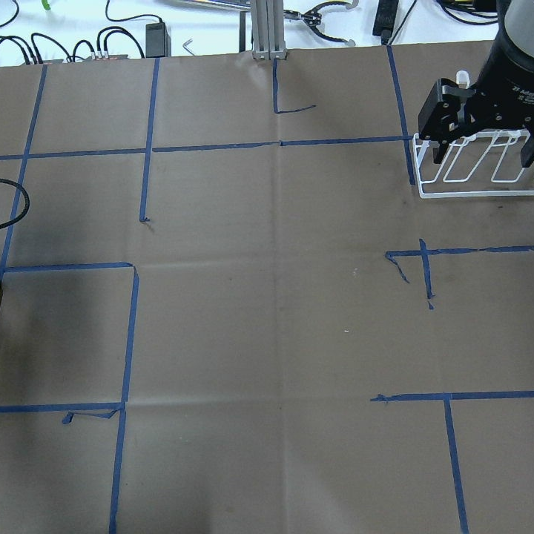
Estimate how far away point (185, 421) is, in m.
0.781
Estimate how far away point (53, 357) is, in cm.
83.3
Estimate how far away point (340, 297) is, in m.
0.849
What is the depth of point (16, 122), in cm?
104.1
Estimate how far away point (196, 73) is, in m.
1.070
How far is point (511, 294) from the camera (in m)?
0.835
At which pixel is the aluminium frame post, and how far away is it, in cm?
(268, 41), 102.9 cm
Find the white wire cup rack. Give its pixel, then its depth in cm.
(484, 165), 93.7 cm
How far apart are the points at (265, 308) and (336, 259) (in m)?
0.145
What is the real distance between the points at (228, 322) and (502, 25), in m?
0.573
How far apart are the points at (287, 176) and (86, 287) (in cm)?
40.5
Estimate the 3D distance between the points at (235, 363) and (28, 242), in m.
0.441
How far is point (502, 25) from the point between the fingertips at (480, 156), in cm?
17.6
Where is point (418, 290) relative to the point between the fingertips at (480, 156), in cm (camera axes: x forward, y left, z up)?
28.8, -1.8, -15.7
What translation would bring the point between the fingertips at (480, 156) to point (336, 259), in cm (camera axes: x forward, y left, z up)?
31.5, 11.3, -10.7
